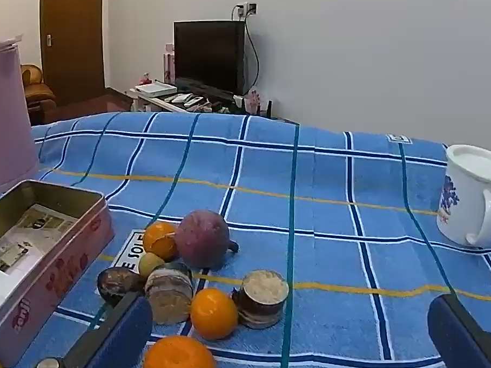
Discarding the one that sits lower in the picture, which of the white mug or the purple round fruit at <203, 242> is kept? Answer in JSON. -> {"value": "the white mug"}
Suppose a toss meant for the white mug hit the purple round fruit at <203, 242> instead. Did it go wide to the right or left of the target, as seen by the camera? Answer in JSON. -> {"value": "left"}
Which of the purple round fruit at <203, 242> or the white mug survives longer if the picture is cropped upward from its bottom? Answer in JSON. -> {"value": "the white mug"}
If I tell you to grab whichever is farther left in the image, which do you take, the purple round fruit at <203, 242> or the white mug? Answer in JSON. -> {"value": "the purple round fruit"}
